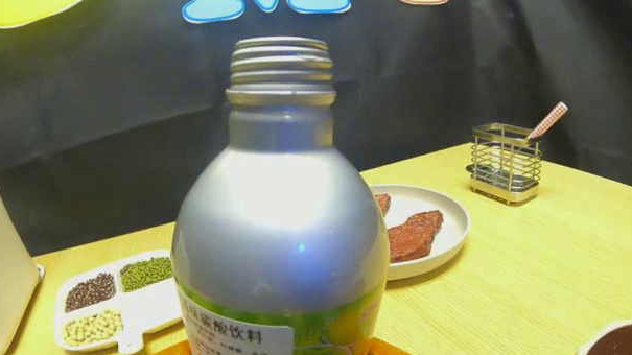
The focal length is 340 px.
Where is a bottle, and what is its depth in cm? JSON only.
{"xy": [278, 251], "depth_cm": 7.5}
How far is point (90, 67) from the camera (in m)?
0.425
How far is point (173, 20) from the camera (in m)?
0.449
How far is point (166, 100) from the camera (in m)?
0.489
